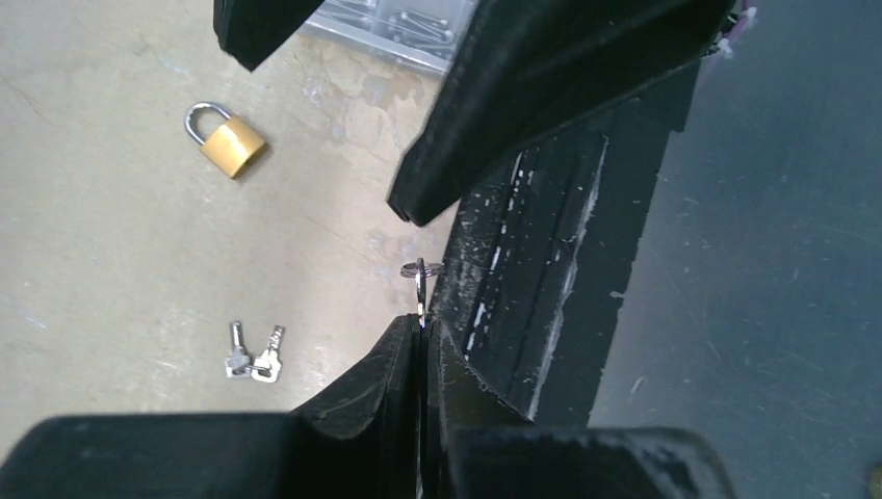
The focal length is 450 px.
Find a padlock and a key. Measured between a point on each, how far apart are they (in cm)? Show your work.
Padlock: at (234, 145), depth ≈ 31.6 cm
Key: at (267, 366), depth ≈ 32.8 cm
Offset across the image ≈ 16.1 cm
Depth offset = 32.8 − 31.6 = 1.2 cm
Total distance = √(offset across the image² + depth offset²) = √(16.1² + 1.2²) = 16.1 cm
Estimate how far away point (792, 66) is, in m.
0.39
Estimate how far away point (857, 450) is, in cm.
38.8
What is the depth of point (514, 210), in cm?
35.6
